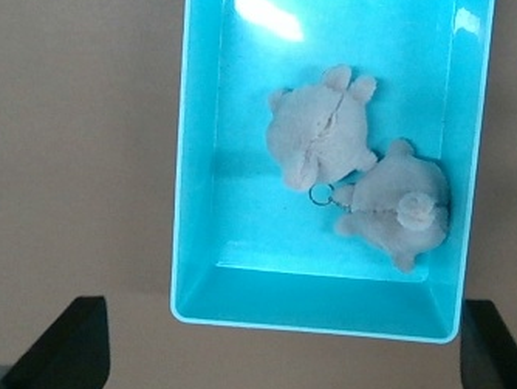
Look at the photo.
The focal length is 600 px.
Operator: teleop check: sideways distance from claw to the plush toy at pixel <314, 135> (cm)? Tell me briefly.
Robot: Close to 0.3 centimetres to the right.
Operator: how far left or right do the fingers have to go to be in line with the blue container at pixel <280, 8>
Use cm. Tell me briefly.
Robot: Maybe 3.0 centimetres to the left.
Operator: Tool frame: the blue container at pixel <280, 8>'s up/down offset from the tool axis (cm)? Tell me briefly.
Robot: Moving 12.0 centimetres up aligns it.
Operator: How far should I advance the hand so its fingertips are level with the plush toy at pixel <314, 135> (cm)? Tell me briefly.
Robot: Around 36.2 centimetres to go.
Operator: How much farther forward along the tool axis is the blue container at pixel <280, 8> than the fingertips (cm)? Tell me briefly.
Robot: Looks like 41.8 centimetres.
